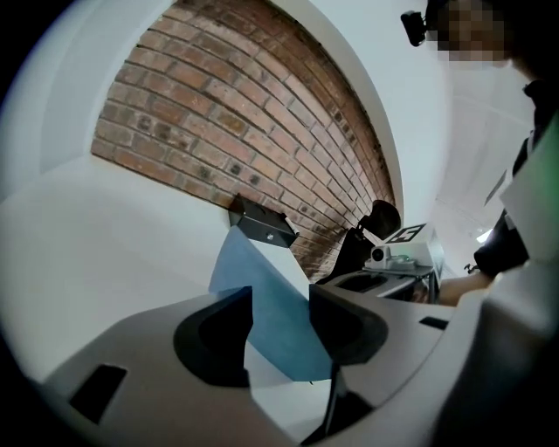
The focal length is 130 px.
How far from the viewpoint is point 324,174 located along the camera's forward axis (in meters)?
0.578

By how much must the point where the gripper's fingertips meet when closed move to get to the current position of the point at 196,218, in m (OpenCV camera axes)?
(-0.241, -0.061, 0.217)

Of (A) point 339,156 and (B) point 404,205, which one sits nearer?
(A) point 339,156

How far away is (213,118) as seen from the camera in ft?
0.990

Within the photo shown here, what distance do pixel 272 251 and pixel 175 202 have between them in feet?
1.110

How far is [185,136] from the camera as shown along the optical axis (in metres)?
0.295

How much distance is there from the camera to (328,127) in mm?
454

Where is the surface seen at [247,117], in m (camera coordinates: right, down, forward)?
(-0.106, -0.322, 0.339)

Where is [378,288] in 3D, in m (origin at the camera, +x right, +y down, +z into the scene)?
(0.094, 0.066, 0.104)

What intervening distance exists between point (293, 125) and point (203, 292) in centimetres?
53.6

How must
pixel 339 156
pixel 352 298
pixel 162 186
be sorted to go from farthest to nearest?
pixel 339 156 > pixel 162 186 > pixel 352 298

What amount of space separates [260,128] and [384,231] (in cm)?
69.0

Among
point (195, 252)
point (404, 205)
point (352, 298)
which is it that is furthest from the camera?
point (404, 205)

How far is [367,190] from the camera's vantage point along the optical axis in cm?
79.7

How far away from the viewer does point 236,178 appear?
43.3 cm

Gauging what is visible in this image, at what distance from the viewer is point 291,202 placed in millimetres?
589

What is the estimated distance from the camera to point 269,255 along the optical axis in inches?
16.10

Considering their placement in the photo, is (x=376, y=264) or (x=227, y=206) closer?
(x=376, y=264)

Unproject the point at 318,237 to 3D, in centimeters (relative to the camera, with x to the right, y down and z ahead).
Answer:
(23.5, 10.6, 83.8)

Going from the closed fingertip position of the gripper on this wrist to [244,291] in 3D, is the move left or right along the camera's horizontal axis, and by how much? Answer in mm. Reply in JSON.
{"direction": "left", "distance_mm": 32}

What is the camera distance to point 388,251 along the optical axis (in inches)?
5.89

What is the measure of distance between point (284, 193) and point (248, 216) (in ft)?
0.760

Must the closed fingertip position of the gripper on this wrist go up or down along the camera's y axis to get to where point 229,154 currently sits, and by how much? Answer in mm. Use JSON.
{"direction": "up", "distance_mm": 268}

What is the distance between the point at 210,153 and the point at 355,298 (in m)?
0.468

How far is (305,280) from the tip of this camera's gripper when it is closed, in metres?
0.337

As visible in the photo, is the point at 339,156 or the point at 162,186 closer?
the point at 162,186

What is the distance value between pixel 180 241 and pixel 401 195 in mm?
1302
